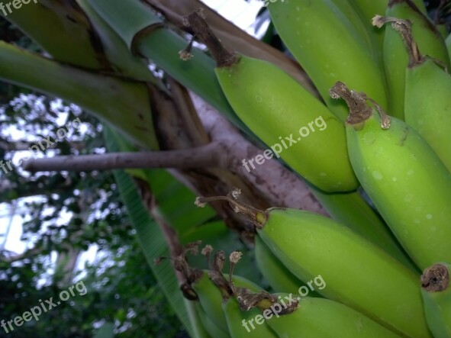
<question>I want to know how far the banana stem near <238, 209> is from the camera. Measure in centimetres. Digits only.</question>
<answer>44.8</answer>
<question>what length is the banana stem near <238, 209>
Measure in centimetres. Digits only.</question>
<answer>3.7</answer>
